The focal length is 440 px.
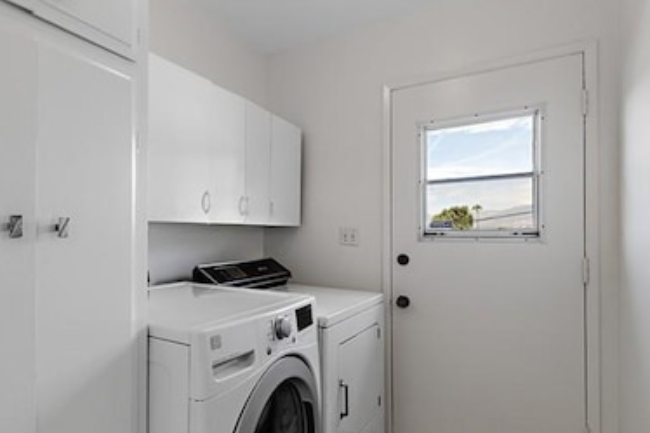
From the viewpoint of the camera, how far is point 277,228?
2.86m

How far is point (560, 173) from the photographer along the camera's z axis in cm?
226

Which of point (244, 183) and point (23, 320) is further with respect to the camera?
point (244, 183)

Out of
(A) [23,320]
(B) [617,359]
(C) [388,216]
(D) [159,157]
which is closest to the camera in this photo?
(A) [23,320]

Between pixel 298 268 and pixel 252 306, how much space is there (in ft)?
4.25

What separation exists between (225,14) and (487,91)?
1.43 meters

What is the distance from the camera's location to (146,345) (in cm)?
117

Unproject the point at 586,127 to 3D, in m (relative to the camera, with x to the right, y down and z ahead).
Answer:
(1.13, -0.40, 2.21)

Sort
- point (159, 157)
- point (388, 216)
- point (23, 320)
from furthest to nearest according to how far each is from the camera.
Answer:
point (388, 216), point (159, 157), point (23, 320)

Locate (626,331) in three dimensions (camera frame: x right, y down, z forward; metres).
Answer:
(1.15, 0.45, 1.98)

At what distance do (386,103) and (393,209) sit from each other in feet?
1.96

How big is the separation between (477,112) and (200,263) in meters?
1.61

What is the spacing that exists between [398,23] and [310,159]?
90cm

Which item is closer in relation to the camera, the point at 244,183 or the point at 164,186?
the point at 164,186

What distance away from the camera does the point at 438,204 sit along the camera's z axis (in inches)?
97.9

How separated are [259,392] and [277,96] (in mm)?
2085

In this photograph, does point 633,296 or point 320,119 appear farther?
point 320,119

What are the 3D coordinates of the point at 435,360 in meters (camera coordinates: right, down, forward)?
(0.54, 0.75, 2.45)

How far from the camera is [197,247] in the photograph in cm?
225

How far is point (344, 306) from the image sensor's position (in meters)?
1.96

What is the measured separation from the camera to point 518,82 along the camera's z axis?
233cm

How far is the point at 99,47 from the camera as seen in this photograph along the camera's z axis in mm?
1046

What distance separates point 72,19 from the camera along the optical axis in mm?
955
